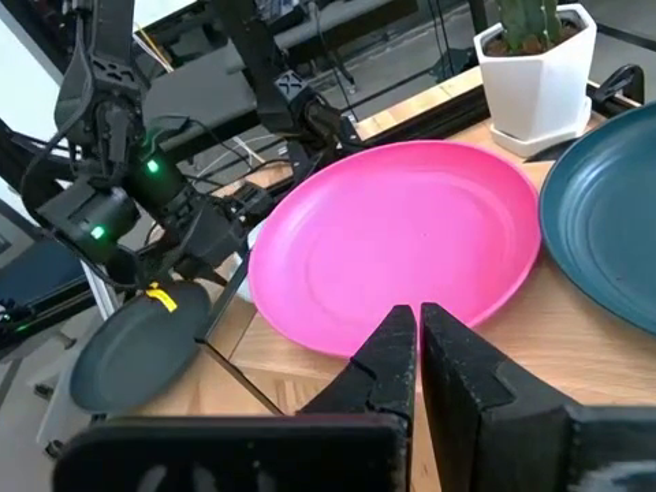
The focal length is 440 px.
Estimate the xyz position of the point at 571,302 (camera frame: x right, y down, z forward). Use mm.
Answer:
(134, 31, 230)

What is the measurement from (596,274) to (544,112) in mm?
378

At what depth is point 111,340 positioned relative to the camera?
630mm

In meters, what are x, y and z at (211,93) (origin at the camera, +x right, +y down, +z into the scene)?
(-0.282, -0.373, 1.119)

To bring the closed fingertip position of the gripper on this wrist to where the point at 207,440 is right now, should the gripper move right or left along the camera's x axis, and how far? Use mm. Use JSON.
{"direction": "left", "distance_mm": 32}

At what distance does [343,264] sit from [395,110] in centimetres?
58.6

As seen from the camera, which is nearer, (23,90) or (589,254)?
(589,254)

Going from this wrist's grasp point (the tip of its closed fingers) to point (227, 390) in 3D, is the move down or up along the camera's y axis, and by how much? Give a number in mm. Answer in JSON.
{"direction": "down", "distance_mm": 140}

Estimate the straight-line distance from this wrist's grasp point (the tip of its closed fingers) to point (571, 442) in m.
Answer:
0.072

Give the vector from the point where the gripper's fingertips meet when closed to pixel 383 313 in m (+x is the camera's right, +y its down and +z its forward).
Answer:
(0.013, 0.023, 0.168)

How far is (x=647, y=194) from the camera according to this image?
0.736 feet

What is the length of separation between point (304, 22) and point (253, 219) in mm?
598

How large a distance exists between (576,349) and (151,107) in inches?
49.57

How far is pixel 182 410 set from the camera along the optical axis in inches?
19.97

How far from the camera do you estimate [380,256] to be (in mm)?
315

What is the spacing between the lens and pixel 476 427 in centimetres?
6.0

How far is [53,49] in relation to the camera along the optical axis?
10.523 feet

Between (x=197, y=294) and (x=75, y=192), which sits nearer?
(x=75, y=192)

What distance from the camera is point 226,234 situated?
49.5 cm

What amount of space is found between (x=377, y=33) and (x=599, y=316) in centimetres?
88.9

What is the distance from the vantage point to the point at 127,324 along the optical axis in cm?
64.6

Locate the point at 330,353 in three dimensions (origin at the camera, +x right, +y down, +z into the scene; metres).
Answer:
(0.002, 0.062, 0.256)

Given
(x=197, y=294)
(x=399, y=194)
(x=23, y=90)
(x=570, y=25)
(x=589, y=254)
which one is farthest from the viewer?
(x=23, y=90)

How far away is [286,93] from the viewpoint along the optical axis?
1.912ft

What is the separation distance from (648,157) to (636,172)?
0.046 feet

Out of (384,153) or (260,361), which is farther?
(384,153)

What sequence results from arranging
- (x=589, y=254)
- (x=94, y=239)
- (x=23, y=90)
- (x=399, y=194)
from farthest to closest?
(x=23, y=90), (x=94, y=239), (x=399, y=194), (x=589, y=254)
